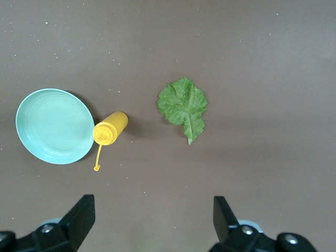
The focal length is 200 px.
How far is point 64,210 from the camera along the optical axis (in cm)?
60.0

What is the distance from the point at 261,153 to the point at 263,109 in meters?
0.124

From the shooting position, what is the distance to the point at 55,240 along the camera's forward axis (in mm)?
97

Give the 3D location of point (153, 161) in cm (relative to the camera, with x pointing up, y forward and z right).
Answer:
(-9.6, 56.5, -4.4)

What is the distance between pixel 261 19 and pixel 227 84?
0.167 m

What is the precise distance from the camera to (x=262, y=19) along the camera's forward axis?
0.479m

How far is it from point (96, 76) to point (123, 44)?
4.02 inches

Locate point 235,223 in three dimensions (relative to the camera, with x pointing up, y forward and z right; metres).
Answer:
(-0.055, 0.114, 0.037)

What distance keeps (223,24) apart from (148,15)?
0.590 ft

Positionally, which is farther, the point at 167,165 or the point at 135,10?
the point at 167,165

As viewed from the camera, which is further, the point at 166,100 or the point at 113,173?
the point at 113,173

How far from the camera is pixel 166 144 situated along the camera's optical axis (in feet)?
1.815

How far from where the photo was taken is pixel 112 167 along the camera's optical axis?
568mm

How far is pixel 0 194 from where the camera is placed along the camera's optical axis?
582 mm

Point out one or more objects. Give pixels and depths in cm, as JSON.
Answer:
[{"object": "mint-green plate", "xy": [53, 126], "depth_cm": 53.0}, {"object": "green lettuce leaf", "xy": [183, 107], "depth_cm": 51.9}, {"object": "yellow squeeze bottle", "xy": [109, 129], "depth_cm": 38.7}]

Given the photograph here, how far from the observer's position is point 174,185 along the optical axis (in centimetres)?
58.4

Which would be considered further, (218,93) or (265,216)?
(265,216)

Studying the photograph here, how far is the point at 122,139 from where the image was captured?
0.548m
